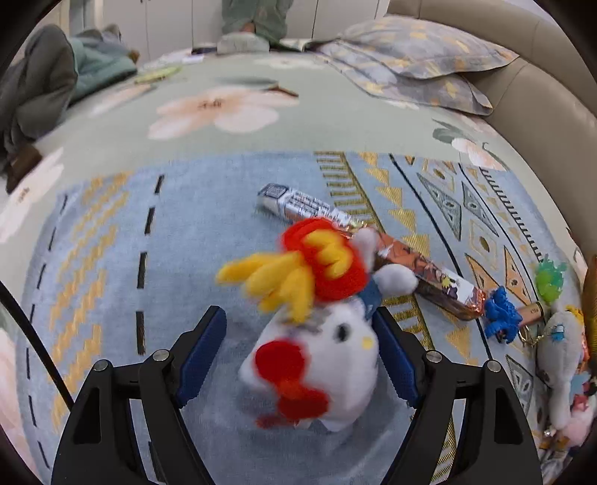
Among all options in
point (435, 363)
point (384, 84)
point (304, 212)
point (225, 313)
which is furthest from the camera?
point (384, 84)

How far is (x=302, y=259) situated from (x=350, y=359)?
0.139 ft

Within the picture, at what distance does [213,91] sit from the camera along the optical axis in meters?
0.298

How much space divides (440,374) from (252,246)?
0.120 metres

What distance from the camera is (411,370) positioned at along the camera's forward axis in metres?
0.066

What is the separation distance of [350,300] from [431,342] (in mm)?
73

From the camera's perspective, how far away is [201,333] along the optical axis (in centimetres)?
8.5

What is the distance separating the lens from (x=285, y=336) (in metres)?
0.084

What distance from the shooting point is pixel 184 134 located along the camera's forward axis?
21.2cm

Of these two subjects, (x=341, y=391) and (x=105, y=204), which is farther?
(x=105, y=204)

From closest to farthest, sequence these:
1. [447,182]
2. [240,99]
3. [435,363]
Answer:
[435,363] → [447,182] → [240,99]

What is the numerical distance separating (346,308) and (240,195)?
115mm

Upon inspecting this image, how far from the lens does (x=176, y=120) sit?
9.21 inches

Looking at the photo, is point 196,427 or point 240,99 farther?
point 240,99

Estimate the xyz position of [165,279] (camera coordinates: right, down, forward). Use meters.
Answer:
(-0.078, 0.018, 0.121)

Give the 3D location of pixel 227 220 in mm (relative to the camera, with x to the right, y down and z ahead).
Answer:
(-46, -19, 149)

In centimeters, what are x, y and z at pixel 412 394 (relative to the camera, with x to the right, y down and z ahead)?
(4.0, 4.9, 6.0)

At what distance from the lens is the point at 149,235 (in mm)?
136

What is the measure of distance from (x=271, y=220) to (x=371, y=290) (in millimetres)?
82

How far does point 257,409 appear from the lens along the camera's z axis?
0.295 feet

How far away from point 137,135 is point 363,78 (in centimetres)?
49.8

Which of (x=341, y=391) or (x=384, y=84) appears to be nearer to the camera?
(x=341, y=391)

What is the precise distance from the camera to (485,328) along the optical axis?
12.1 centimetres
